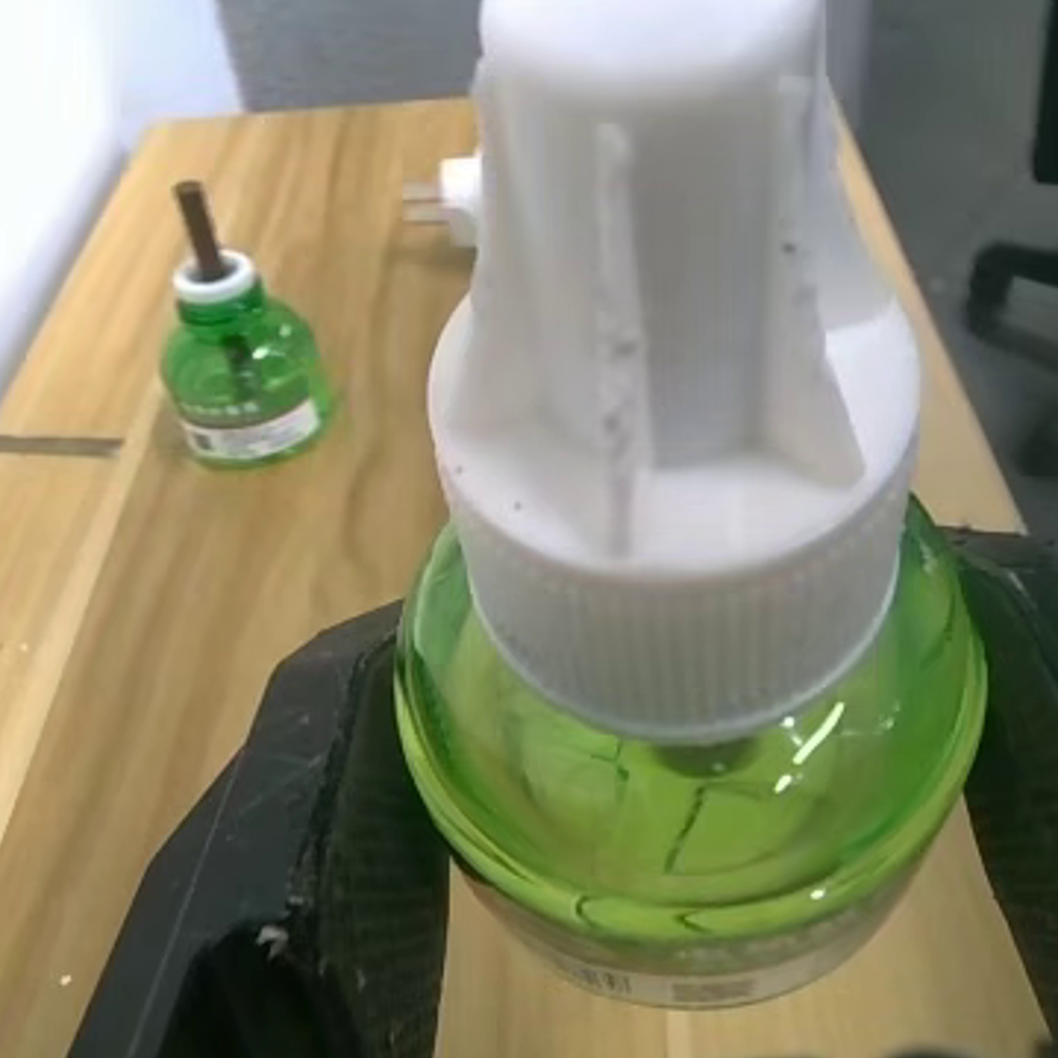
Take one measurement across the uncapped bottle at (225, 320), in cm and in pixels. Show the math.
Real size ≈ 3.6 cm
Endpoints: (164, 341), (284, 301)
Apparent size = √((284 - 164)² + (341 - 301)²) = 126 px
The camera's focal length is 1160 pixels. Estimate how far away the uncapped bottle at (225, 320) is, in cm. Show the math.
Distance = focal length × real size / apparent size = 1160 × 3.6 / 126 = 33.1 cm
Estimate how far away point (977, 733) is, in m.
0.077
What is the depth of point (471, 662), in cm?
7.6
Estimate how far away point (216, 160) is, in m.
0.485
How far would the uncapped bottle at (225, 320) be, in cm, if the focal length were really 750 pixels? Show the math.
Distance = focal length × real size / apparent size = 750 × 3.6 / 126 = 21.4 cm
